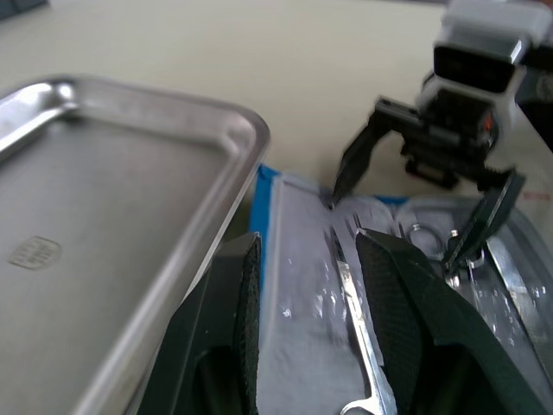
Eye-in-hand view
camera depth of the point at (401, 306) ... 7cm
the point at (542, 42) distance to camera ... 15cm
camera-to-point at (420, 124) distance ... 20cm
